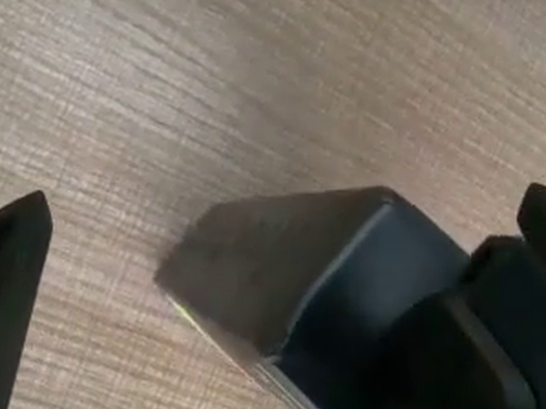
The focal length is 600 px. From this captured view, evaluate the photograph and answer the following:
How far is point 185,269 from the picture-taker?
16.5cm

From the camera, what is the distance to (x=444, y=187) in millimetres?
224

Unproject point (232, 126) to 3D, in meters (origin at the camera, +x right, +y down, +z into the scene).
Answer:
(-0.013, -0.025, 0.192)

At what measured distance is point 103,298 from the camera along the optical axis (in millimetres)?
178

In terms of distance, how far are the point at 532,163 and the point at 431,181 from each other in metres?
0.05

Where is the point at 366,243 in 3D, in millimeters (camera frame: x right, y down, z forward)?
(16, 7, 104)

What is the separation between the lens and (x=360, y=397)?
0.336ft

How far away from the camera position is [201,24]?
0.18 meters

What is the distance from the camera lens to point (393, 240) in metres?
0.11

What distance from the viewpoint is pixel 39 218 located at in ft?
0.36

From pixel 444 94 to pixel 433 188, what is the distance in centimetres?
3.4

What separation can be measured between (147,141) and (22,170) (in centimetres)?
3.7

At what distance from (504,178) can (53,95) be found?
166 millimetres

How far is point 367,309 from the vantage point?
0.10 m

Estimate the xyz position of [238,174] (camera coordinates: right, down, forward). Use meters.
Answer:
(-0.012, -0.010, 0.193)

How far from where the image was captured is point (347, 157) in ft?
0.68

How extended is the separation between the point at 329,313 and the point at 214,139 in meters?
0.10
